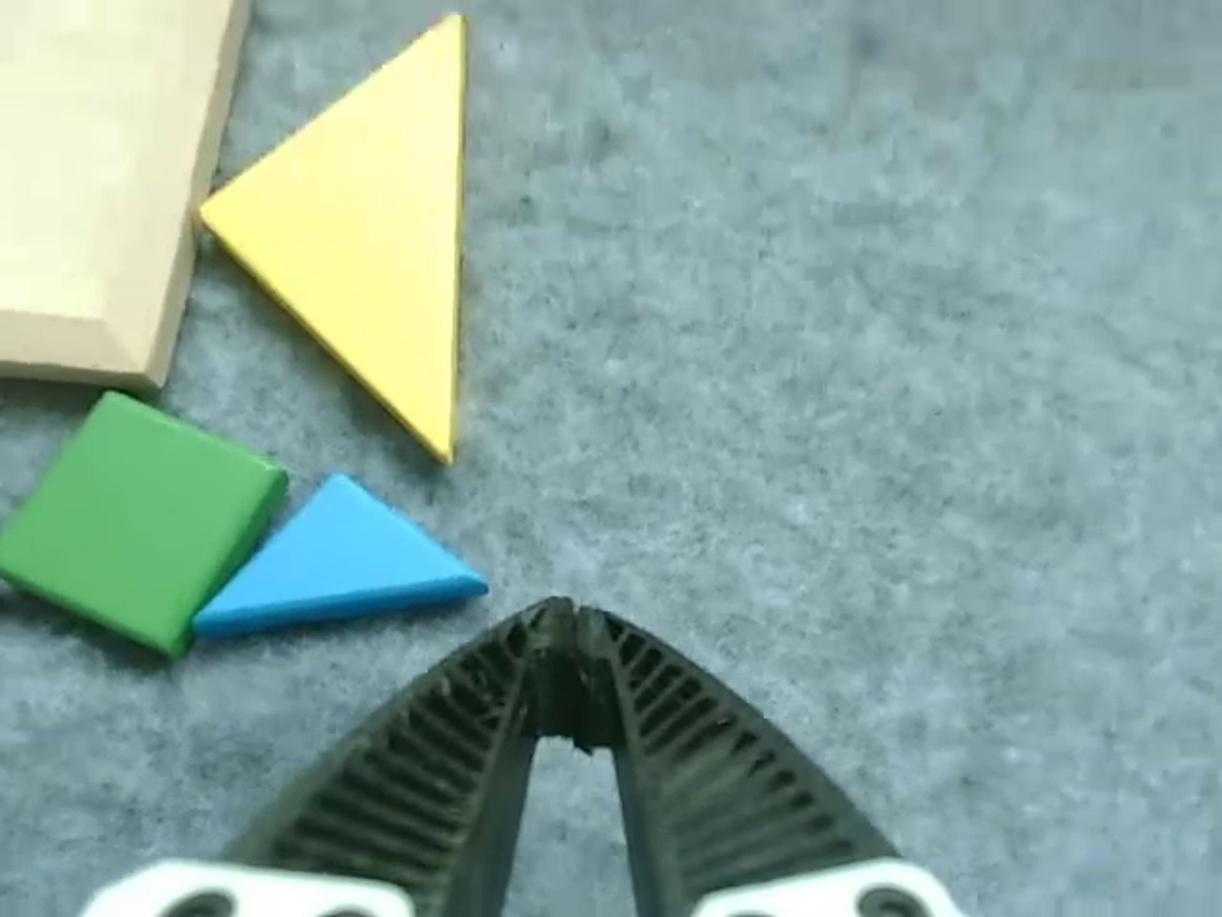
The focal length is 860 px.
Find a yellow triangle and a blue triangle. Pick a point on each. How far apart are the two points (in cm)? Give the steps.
Yellow triangle: pixel (373, 251), depth ~ 16.3 cm
Blue triangle: pixel (323, 558), depth ~ 14.6 cm
Offset across the image ~ 5.6 cm
Depth offset = 16.3 - 14.6 = 1.7 cm
Total distance = sqrt(offset across the image**2 + depth offset**2) = sqrt(5.6**2 + 1.7**2) = 5.9 cm
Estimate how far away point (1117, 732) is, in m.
0.165
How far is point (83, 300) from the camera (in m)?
0.160
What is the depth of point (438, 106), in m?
0.173
